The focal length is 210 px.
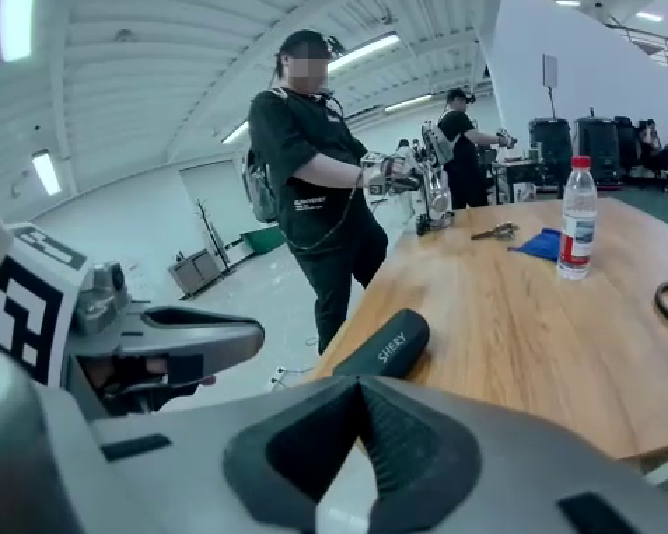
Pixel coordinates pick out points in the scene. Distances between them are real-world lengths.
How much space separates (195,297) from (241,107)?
3682 millimetres

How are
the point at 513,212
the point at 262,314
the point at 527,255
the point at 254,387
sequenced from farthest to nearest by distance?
the point at 262,314 → the point at 254,387 → the point at 513,212 → the point at 527,255

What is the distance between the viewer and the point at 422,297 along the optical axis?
0.41 m

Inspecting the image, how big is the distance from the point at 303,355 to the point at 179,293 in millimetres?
3839

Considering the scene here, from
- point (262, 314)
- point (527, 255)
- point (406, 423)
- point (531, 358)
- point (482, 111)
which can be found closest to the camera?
point (406, 423)

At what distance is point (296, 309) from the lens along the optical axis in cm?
219.6

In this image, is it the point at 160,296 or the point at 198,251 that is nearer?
the point at 160,296

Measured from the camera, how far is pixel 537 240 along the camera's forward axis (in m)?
0.40

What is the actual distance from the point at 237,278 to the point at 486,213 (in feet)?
13.86

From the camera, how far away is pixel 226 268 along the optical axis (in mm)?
4674

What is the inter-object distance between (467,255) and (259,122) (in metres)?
0.78

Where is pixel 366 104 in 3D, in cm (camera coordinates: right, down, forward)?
(75.7, -421.2, 466.5)

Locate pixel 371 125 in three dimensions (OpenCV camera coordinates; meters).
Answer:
(0.949, -3.792, 4.998)

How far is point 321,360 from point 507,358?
0.945 ft

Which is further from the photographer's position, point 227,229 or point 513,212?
point 227,229

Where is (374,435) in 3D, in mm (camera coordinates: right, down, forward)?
(18, 79, 82)

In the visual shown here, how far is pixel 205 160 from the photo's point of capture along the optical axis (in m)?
4.44

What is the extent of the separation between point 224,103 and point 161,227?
2677mm

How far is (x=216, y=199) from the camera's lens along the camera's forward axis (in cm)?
467.5

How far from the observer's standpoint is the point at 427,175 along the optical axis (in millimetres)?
674

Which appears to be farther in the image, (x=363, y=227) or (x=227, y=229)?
(x=227, y=229)

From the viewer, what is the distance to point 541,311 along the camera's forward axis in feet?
0.81

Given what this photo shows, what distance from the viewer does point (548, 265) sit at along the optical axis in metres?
0.33
